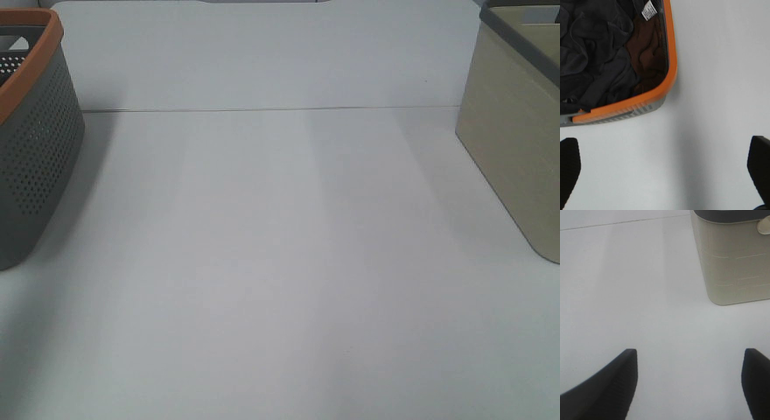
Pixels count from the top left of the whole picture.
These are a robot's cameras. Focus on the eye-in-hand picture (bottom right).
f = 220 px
Sideways and up-down adjustment to point the claw at the beige bin @ (755, 258)?

right 10.6 cm, then up 2.1 cm

how far ahead along the gripper direction is the beige bin @ (755, 258)

24.0 cm

